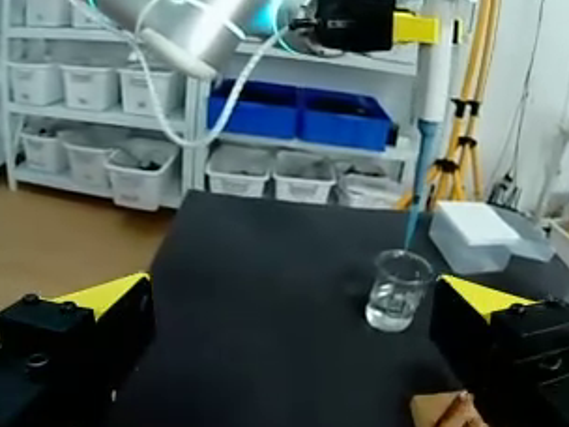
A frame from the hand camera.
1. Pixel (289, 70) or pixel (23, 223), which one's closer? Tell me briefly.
Pixel (23, 223), I think.
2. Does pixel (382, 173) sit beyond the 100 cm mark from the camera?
Yes
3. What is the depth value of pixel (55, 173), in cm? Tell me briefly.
Approximately 201 cm.
